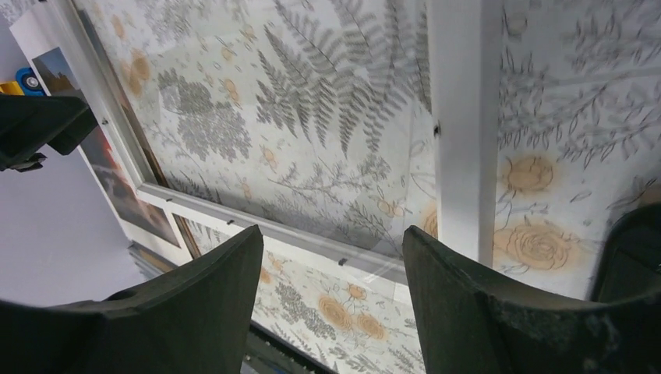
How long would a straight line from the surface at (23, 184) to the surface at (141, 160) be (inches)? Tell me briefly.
About 15.4 in apart.
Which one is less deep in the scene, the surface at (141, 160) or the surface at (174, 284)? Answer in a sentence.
The surface at (174, 284) is in front.
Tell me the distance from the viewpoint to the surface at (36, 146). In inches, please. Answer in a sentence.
It's roughly 12.2 in from the lens.
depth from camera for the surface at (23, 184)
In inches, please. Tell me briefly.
24.7 in.
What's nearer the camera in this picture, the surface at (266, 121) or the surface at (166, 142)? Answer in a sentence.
The surface at (266, 121) is nearer the lens.
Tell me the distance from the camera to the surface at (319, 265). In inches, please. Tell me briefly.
About 9.8 in from the camera.
